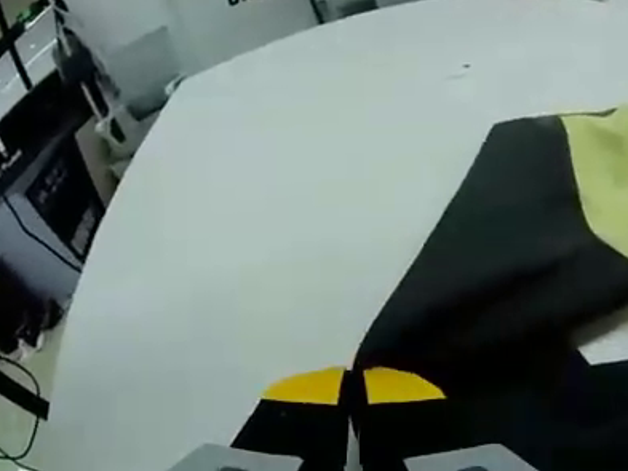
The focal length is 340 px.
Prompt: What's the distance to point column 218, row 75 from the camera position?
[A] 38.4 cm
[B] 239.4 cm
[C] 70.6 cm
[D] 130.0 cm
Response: C

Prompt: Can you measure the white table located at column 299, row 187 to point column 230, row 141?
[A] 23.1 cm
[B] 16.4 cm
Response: B

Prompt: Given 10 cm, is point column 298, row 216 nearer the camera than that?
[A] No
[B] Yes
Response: A

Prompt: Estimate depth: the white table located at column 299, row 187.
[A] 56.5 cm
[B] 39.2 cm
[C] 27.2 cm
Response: C

